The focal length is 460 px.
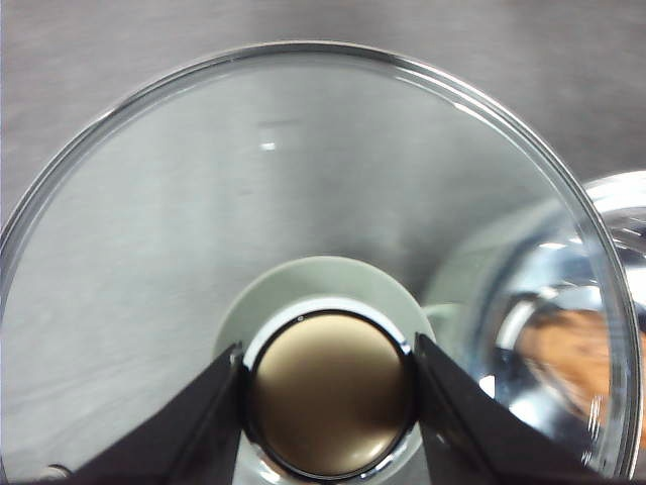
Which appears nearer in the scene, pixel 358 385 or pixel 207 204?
pixel 358 385

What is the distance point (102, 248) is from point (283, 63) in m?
0.28

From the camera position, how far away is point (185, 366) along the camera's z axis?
0.37 m

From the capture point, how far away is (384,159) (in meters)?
0.40

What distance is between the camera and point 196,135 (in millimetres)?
401

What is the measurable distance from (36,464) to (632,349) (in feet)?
1.36

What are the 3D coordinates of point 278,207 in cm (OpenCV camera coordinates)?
(-4.9, -2.9, 39.0)

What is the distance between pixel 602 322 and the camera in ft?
0.92

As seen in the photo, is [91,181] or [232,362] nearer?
[232,362]

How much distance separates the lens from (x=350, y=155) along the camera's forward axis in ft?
1.30

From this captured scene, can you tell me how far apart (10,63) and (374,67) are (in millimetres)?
399

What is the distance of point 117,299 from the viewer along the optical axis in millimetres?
378

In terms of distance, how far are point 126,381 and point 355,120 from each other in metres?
0.29

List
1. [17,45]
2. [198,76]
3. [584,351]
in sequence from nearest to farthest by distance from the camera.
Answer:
1. [198,76]
2. [584,351]
3. [17,45]

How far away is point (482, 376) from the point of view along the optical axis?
0.887ft

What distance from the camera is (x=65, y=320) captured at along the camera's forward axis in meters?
0.38

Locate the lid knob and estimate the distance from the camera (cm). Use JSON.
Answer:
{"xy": [328, 403], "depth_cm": 10.5}

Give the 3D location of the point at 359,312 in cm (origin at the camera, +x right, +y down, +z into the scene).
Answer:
(0.6, 1.7, 11.2)
